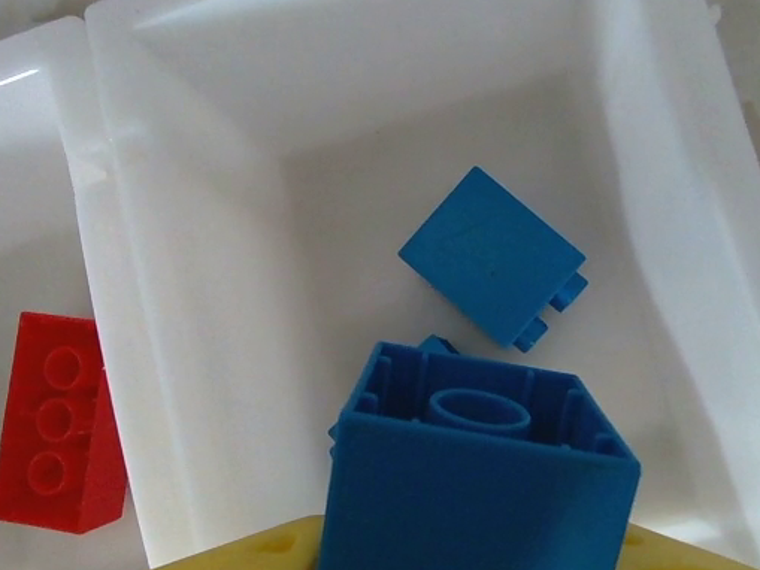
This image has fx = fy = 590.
in this photo, which way does the white plastic three-bin tray at column 250, row 124 have to slide to end up at the blue lego at column 483, row 487: right or left?
A: right B: left
Answer:
A: right
hey, quick one: if someone slid the chunky red plastic brick at column 61, row 470 over to the blue lego at column 483, row 487, would it be getting closer to the camera or farther from it?
A: closer B: farther
Answer:
A: closer
Gripper to the right of the chunky red plastic brick at column 61, row 470?
A: No B: Yes
Answer:
B: Yes
Along the camera's depth axis, is the white plastic three-bin tray at column 250, row 124 farther or closer than the blue lego at column 483, row 487?
A: closer B: farther
Answer:
B: farther
